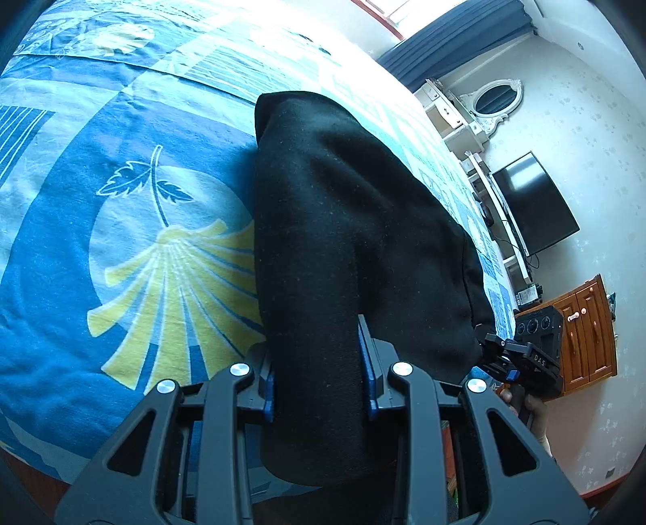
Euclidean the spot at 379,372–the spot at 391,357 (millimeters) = 11
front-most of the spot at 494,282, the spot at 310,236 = spot at 310,236
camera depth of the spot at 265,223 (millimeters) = 107
